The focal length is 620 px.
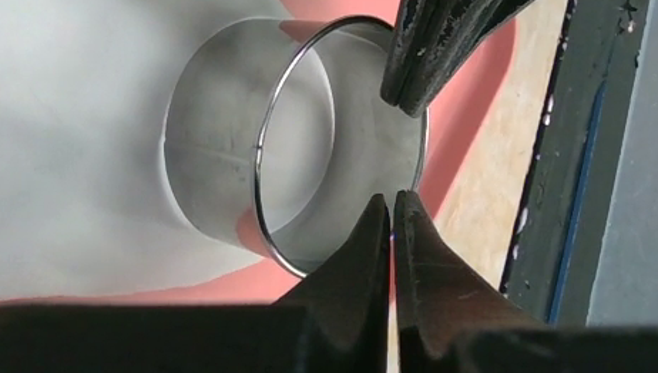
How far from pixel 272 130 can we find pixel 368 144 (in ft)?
0.102

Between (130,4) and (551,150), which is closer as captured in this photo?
(130,4)

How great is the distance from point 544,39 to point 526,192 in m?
0.086

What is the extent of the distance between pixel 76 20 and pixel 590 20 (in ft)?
1.052

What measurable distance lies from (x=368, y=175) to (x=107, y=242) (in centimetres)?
8.0

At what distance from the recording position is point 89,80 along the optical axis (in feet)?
0.458

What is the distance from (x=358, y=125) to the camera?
0.666 feet

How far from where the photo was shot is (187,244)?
0.178 m

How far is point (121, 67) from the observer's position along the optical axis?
0.479 ft

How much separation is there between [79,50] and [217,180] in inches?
1.64

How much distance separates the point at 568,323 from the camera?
0.384 meters

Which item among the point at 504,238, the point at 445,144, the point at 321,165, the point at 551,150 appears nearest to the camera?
the point at 321,165

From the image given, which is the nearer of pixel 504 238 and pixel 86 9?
pixel 86 9

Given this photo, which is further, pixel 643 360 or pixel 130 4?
pixel 130 4

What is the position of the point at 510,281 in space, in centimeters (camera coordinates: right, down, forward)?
(9.8, 5.1, 32.8)

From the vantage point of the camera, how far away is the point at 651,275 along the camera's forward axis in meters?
0.509

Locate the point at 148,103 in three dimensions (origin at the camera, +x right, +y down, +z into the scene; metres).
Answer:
(-0.044, -0.021, 0.156)

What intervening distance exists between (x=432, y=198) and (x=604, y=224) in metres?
0.224

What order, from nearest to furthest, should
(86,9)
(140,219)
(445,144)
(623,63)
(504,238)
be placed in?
(86,9) < (140,219) < (445,144) < (504,238) < (623,63)

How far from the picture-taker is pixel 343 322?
3.06 inches

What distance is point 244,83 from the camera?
0.147 metres

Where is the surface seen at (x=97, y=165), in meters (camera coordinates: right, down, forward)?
(-0.053, -0.005, 0.148)

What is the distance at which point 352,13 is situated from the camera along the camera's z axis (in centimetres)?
20.9
